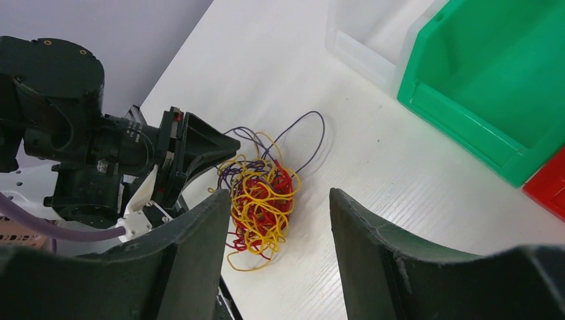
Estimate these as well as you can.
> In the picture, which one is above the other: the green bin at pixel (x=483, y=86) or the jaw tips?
The green bin at pixel (x=483, y=86).
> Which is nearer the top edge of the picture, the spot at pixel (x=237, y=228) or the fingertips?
The fingertips.
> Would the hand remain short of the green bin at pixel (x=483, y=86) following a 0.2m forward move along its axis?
No.
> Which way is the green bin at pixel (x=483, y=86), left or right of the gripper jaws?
right
